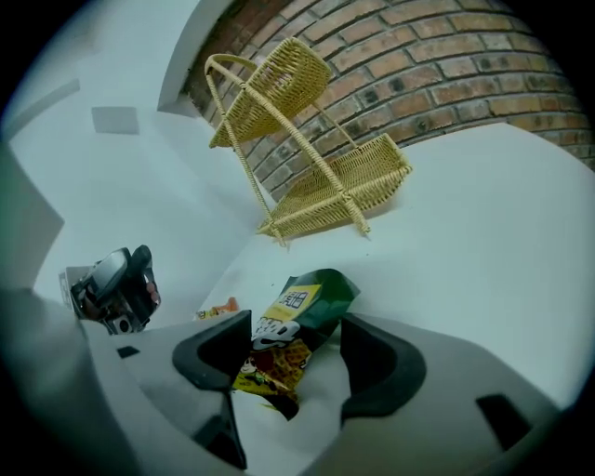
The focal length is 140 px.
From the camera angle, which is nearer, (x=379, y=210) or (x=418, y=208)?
(x=418, y=208)

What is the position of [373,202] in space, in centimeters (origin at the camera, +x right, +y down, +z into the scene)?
(8.2, -4.4, 13.9)

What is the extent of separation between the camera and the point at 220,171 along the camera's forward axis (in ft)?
1.56

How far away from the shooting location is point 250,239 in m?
0.49

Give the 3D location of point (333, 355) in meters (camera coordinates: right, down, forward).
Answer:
(0.027, 0.086, 0.089)

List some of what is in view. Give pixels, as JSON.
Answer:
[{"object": "wicker basket", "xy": [339, 181]}, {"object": "green-and-yellow snack packet", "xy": [299, 311]}, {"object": "white counter", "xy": [483, 214]}]

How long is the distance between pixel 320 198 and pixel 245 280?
22.8 cm

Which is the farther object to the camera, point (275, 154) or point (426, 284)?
point (275, 154)

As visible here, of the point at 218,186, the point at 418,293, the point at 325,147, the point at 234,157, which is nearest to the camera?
the point at 418,293

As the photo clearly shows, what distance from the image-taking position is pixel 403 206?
0.15 meters

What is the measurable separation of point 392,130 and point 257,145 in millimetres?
454

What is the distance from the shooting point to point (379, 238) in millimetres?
144

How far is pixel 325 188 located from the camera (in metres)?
0.31

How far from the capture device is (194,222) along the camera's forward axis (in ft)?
1.33

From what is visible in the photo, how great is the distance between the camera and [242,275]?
306mm

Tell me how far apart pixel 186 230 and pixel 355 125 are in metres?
0.60

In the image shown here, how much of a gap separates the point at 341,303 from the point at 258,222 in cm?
51.9

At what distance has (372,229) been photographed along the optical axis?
0.16m
